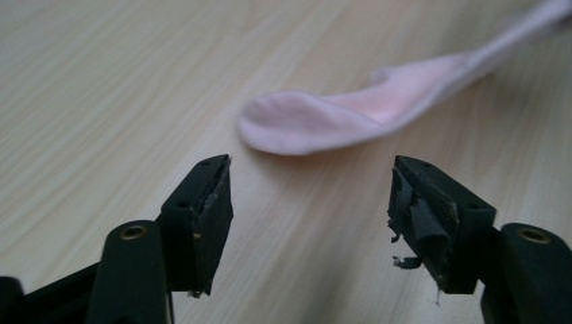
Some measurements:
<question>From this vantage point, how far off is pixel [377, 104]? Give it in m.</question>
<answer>0.143 m.</answer>
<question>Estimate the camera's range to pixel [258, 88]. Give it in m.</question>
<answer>0.192 m.</answer>
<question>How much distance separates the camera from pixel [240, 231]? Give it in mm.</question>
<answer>144 mm.</answer>
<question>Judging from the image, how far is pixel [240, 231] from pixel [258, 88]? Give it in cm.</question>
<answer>9.6 cm.</answer>
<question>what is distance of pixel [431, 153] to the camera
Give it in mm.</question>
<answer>160 mm.</answer>
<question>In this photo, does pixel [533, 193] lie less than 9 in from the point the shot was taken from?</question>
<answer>Yep.</answer>
